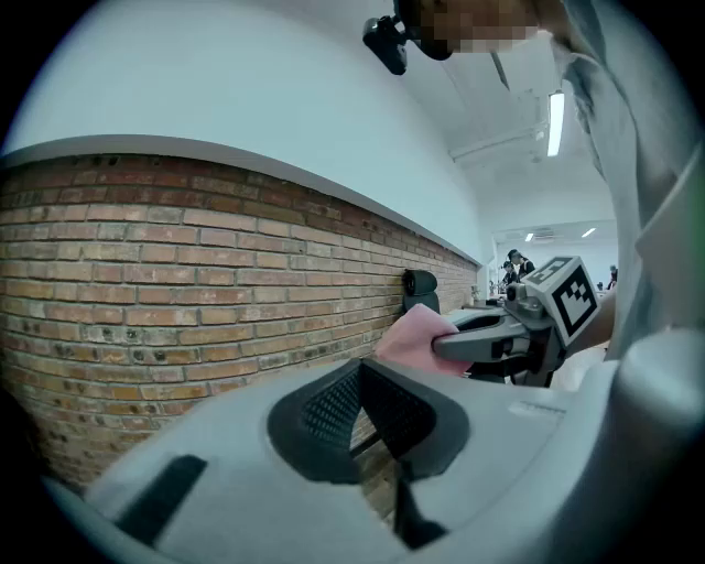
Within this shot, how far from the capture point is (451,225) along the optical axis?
4.455ft

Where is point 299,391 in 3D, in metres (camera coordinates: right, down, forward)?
(-0.027, 0.053, 0.069)

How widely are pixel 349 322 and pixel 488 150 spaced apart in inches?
99.23

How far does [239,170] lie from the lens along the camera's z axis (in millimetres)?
439

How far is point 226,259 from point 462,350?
1.979 feet

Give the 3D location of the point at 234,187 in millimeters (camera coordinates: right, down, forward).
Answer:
(-402, -308, 436)

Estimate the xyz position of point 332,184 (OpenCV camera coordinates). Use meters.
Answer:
(-0.085, -0.348, 0.549)

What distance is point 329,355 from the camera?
0.68 m

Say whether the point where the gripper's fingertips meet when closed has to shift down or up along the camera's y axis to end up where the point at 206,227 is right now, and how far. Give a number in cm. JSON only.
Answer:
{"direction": "up", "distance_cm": 21.5}

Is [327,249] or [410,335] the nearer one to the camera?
[410,335]

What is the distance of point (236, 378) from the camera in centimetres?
43.2

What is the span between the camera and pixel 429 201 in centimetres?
104.8

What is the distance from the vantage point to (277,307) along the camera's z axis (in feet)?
1.78

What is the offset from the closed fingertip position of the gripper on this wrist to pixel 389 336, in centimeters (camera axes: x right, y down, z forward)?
(3.4, 1.7, 9.0)

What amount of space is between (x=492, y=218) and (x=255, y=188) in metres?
3.72

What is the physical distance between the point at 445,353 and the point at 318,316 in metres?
0.55

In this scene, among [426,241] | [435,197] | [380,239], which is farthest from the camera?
[426,241]

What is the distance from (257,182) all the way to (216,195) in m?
0.15

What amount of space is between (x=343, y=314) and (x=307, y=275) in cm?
23.9

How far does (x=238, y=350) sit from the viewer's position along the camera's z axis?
0.45 metres

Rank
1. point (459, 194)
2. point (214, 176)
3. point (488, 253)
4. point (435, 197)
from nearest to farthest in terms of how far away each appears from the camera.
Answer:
point (214, 176), point (435, 197), point (459, 194), point (488, 253)

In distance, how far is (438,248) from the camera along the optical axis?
4.882 ft

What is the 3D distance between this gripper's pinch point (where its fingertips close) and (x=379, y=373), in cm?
2.1

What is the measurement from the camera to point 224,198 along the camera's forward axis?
16.50 inches

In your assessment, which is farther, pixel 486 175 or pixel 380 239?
pixel 486 175

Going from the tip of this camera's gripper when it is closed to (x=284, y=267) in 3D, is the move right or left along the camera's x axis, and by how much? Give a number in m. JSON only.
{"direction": "left", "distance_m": 0.260}
